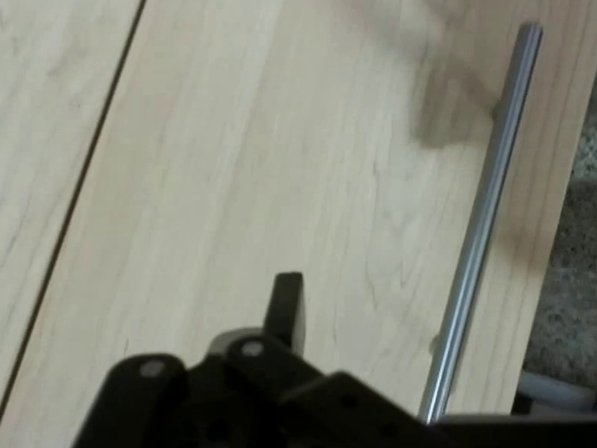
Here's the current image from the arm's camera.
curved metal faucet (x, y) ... no curved metal faucet in view
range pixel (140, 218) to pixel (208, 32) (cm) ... 11.0
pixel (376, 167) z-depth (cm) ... 32.0
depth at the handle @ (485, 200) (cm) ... 29.4
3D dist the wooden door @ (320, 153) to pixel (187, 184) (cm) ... 7.5
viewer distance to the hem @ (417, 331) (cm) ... no hem in view
